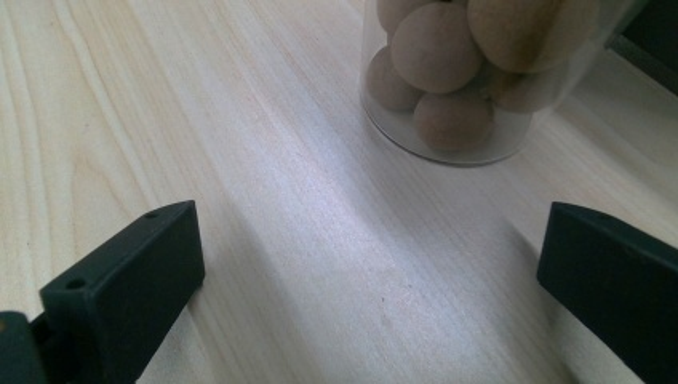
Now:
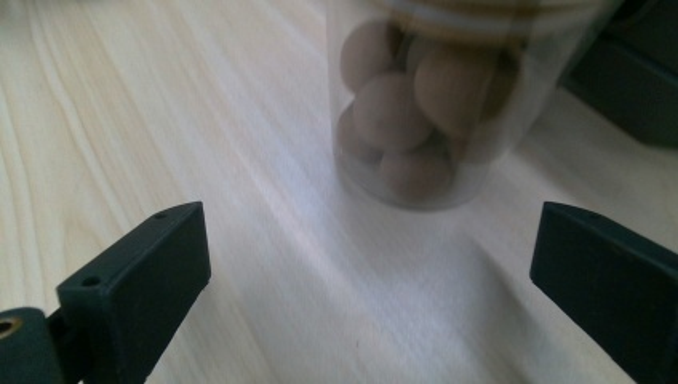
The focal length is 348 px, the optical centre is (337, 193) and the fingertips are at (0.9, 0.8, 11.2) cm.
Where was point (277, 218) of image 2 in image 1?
[298, 164]
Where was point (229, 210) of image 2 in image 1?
[247, 155]
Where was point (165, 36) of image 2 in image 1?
out of view
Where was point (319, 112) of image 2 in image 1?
[346, 62]
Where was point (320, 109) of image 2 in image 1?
[348, 59]
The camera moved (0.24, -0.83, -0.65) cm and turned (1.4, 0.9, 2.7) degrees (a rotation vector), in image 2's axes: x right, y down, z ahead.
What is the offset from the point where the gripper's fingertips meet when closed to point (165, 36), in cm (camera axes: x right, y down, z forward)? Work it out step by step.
Same point in image 1: out of view, so can't triangulate
Estimated depth ≈ 16.1 cm
Right of the camera = (x − centre x) × depth ÷ focal length = (165 − 337) × 16.1 ÷ 348 = -8.0 cm
Down from the camera = (y − centre y) × depth ÷ focal length = (36 − 193) × 16.1 ÷ 348 = -7.3 cm
From the fingertips = (right, down, depth) − fingertips = (-8.0, -7.3, 16.1) − (0.9, 0.8, 11.2) = (-8.9, -8.1, 4.9) cm
Between the fingers? no
